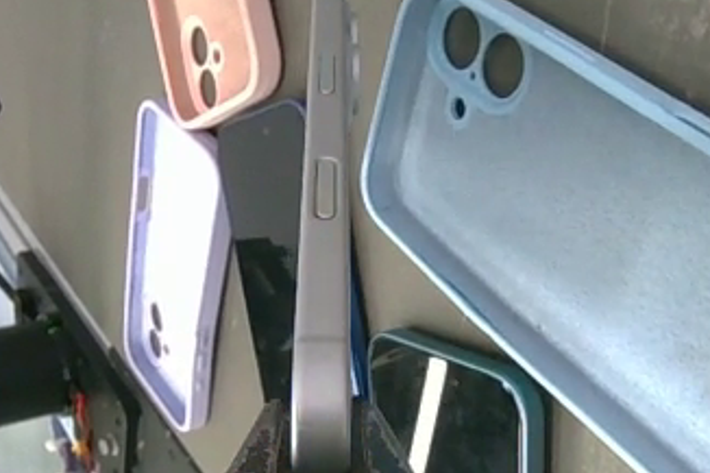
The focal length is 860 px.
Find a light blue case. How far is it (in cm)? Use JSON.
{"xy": [702, 299], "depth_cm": 18.6}
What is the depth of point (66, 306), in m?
0.563
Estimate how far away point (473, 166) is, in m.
0.236
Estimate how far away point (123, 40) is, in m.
0.418
